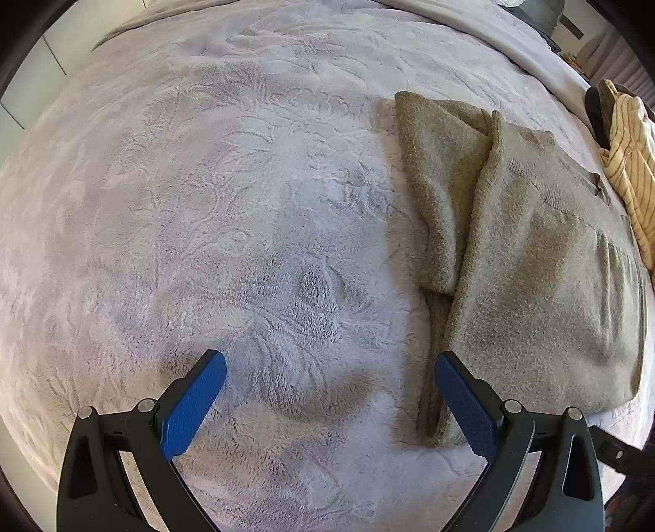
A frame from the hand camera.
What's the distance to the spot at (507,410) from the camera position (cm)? Close to 6.2 cm.
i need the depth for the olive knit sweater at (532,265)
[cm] It's about 14.9 cm away.
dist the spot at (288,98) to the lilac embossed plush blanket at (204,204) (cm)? roughly 10.9 cm
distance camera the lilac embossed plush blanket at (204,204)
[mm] Somewhere near 143 mm.
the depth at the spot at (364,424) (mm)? Estimated at 134 mm.
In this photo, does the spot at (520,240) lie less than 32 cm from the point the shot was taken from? yes
